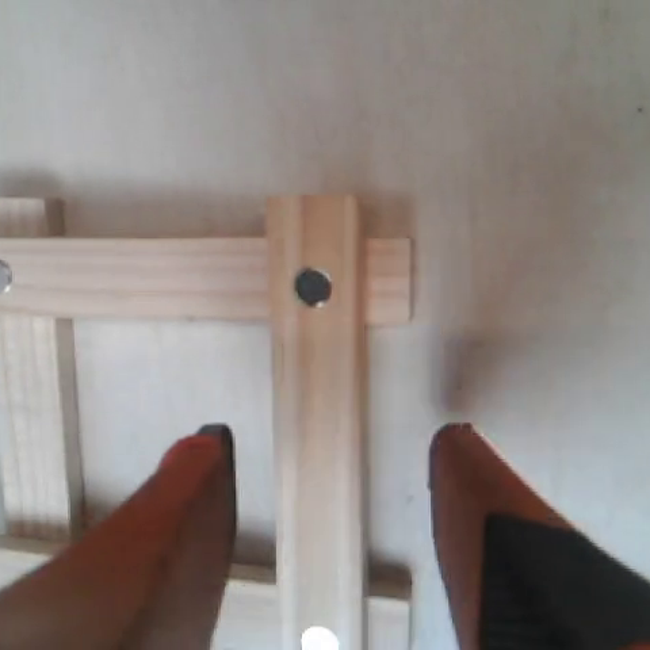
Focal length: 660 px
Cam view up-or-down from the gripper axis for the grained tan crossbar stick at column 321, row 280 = up
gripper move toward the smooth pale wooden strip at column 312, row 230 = 0.5 cm left, 4.0 cm up and 1.8 cm forward
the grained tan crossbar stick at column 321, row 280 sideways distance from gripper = 0.3 cm left
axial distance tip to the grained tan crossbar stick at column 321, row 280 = 1.5 cm
